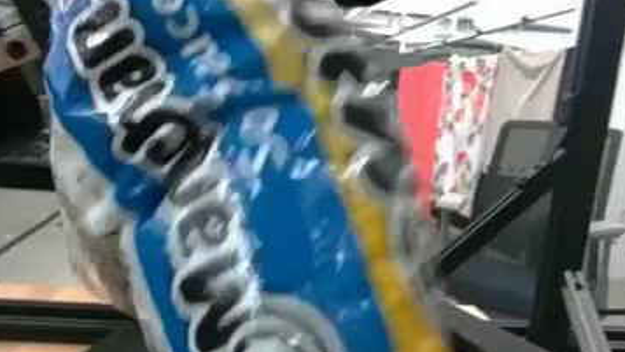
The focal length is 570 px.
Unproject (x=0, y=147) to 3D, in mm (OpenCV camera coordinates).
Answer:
(-104, -10, 180)

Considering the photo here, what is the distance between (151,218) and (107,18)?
2.8 cm

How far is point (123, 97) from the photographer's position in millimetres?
75

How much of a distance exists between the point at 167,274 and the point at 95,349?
0.02 metres

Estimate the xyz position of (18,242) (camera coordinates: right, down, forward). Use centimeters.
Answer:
(-199.3, 44.5, 362.5)

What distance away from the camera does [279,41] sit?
7.3 centimetres

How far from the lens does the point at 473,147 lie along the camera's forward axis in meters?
4.75

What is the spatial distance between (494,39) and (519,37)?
0.606 ft

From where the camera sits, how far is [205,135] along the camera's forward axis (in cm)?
7.3

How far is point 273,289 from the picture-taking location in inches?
2.61

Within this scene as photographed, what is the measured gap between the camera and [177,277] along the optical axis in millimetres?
69

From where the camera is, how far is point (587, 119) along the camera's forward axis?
2.059 ft

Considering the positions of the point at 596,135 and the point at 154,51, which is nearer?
the point at 154,51

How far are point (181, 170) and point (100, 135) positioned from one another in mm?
12

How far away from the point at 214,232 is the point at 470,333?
0.145 feet

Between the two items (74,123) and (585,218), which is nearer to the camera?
(74,123)

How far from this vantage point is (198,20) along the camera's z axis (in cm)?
7.5

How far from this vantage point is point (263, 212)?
6.9 cm

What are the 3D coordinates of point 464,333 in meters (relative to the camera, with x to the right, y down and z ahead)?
(0.023, 0.024, 0.089)

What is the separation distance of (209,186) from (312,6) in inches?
1.08
